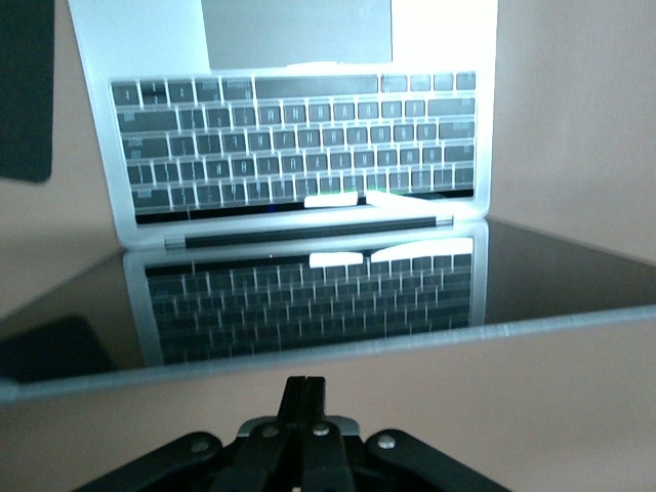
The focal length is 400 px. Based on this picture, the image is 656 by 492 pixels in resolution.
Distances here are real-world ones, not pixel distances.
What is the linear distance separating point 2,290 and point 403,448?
0.34 m

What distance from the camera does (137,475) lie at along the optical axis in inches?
3.83

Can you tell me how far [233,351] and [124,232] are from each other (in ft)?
0.52

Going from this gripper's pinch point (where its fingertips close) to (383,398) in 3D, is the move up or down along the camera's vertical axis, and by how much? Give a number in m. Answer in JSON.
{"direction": "down", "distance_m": 0.079}

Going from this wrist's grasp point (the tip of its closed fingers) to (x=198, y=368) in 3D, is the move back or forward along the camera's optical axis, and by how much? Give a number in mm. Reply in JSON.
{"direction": "forward", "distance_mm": 20}

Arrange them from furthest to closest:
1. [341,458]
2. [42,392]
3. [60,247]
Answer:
[60,247], [42,392], [341,458]

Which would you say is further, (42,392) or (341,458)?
(42,392)

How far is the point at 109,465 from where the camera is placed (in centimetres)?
35.1

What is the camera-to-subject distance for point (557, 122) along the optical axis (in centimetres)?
33.6

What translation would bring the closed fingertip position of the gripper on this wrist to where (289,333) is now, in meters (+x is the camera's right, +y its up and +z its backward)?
(-0.013, 0.016, -0.055)

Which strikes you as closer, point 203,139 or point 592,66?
point 203,139

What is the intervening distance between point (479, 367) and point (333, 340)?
0.23 m

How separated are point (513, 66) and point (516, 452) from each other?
15.02 inches

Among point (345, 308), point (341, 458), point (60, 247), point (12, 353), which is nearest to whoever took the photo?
point (341, 458)

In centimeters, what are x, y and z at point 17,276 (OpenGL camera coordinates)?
(-23.9, -2.0, -30.1)

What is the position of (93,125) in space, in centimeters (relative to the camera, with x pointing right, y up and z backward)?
(-17.1, 9.0, -28.3)

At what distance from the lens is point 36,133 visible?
0.28 metres

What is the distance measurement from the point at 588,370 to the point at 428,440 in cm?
18.1

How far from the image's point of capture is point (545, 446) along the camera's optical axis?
0.42m

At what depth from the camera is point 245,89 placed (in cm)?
28.7

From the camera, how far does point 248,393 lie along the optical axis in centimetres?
35.4

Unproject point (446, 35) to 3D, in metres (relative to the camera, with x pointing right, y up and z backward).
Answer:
(0.088, 0.164, -0.301)

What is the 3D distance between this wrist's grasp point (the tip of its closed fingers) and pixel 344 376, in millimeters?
209

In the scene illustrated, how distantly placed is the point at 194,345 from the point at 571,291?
0.22 m

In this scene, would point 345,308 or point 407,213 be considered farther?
point 407,213

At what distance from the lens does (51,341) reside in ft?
0.65

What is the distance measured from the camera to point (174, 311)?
23.7cm
